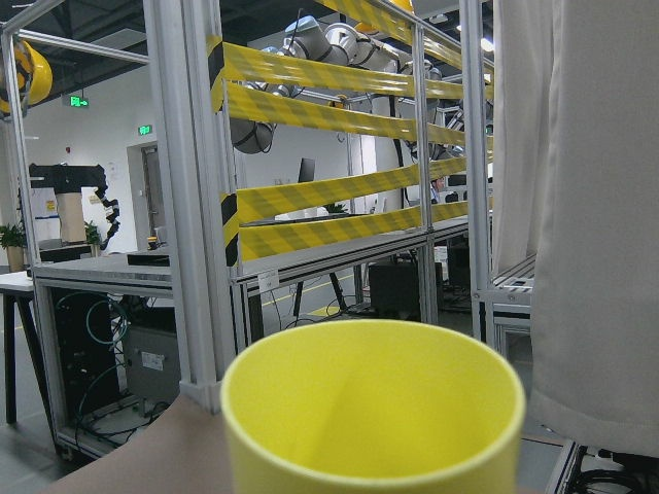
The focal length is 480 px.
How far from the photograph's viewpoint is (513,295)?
0.833 metres

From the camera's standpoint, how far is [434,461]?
14.5cm

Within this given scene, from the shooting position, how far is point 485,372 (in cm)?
13.0

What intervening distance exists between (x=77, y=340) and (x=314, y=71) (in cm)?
157.1

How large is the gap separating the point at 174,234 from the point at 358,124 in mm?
1494

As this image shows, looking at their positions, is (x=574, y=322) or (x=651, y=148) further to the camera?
(x=574, y=322)

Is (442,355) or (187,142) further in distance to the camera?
(187,142)

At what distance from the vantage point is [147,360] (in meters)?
2.024

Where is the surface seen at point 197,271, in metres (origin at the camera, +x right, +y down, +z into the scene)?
(-0.098, 0.016, 0.355)

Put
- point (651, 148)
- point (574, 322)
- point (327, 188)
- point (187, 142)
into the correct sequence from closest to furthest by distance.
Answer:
point (187, 142) → point (651, 148) → point (574, 322) → point (327, 188)

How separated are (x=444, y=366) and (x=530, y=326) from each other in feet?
2.431

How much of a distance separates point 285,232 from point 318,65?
0.569 m

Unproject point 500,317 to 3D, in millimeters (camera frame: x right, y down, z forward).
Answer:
(303, 121, 846)

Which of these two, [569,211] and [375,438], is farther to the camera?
[569,211]

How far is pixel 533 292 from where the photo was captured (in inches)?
31.38

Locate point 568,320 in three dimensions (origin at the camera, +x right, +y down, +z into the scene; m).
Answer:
(0.383, 0.115, 0.764)

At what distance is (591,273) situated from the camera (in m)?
0.742

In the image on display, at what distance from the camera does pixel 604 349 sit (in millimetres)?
743

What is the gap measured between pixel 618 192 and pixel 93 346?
7.168 feet

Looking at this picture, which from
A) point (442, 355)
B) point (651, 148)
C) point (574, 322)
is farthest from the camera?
point (574, 322)

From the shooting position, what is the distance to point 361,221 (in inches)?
70.74

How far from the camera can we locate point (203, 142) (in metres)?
0.360

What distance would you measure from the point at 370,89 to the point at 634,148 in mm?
1252
